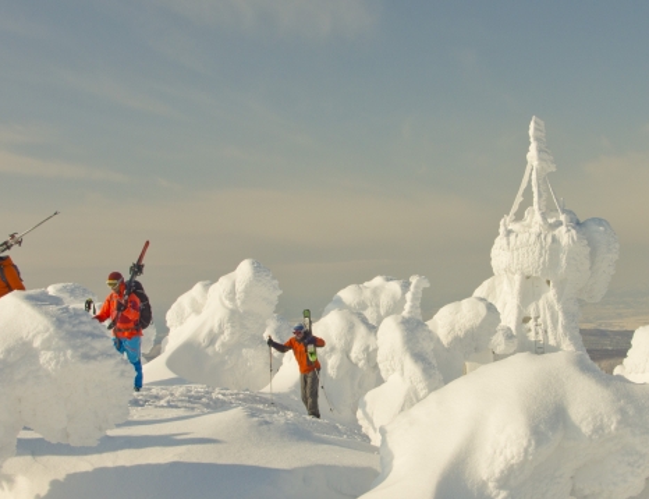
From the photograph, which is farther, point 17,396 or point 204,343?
point 204,343

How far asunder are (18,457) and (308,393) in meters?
5.66

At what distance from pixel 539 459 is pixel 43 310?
3679 mm

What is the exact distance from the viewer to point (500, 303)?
61.1 ft

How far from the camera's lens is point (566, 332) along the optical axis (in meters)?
18.3

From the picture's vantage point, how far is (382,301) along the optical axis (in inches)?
665

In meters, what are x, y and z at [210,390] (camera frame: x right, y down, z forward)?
(-1.67, 2.08, 10.37)

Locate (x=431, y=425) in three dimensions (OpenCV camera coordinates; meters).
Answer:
(0.77, 1.28, 5.19)

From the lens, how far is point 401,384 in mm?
10166

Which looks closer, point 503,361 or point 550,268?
point 503,361

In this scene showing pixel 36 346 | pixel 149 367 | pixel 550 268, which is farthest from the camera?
pixel 550 268

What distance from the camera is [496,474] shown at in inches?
188

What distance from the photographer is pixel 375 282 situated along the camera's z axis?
17.5 m

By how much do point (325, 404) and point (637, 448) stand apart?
27.4 feet

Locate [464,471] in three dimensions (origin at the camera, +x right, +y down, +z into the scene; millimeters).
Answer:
(935, 1488, 4785)

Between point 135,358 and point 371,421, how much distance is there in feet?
11.2

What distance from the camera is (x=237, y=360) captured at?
13408mm

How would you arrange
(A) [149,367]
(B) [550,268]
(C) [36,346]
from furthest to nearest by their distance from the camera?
1. (B) [550,268]
2. (A) [149,367]
3. (C) [36,346]

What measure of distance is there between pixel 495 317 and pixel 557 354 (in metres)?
8.62

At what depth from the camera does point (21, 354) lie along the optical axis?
16.6 feet

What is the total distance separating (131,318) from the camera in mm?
9402

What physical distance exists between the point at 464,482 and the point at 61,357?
293cm

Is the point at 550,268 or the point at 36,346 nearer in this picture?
the point at 36,346
